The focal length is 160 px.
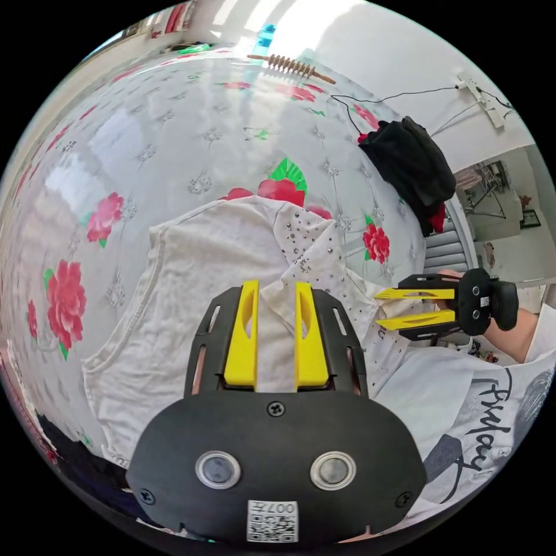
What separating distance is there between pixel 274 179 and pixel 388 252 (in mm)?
310

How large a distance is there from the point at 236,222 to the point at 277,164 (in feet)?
0.543

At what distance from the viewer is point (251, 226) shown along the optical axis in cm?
24.1

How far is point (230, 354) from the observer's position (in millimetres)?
69

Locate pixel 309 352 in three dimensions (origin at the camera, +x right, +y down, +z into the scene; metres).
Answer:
(0.014, 0.033, 0.072)

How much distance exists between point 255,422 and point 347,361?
0.049m

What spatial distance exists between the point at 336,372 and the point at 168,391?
26.1 centimetres

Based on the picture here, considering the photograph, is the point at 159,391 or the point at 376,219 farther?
the point at 376,219

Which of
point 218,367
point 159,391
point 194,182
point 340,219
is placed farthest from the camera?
point 340,219

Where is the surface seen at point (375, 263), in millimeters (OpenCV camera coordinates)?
(213, -44, 322)

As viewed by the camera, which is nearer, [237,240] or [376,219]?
[237,240]

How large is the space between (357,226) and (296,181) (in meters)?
0.159

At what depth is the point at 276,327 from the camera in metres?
0.237

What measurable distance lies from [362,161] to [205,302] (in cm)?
54.3

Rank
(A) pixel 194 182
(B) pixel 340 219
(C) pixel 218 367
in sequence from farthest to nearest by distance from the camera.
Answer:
(B) pixel 340 219, (A) pixel 194 182, (C) pixel 218 367

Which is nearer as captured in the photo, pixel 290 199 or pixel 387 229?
pixel 290 199

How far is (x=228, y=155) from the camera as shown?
0.831 feet

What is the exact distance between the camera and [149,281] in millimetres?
196

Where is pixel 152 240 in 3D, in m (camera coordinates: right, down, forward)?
(-0.197, -0.067, 0.202)

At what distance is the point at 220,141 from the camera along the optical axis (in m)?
0.251

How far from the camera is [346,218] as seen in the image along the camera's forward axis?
312mm

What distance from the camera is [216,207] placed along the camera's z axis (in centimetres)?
21.8

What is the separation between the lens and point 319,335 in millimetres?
80
